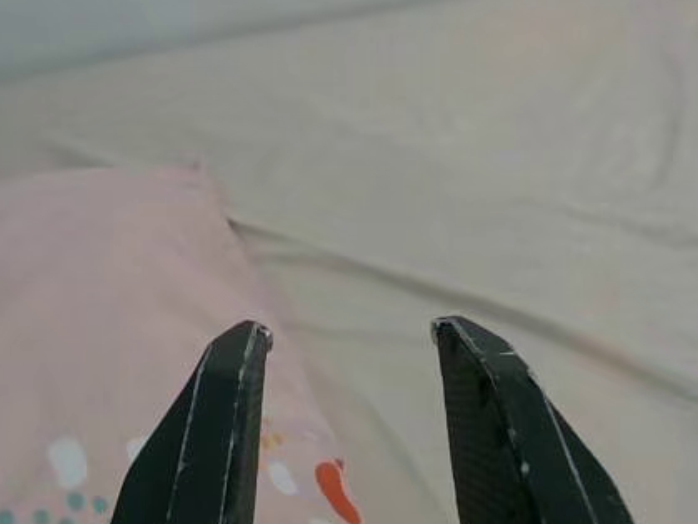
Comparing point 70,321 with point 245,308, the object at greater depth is point 245,308.
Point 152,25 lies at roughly 817 mm from the camera.
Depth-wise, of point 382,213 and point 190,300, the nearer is point 190,300.
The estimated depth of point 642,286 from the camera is 577 mm.
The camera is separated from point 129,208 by 475 mm.
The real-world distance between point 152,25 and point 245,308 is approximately 527 mm.
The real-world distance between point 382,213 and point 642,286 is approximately 226 mm.
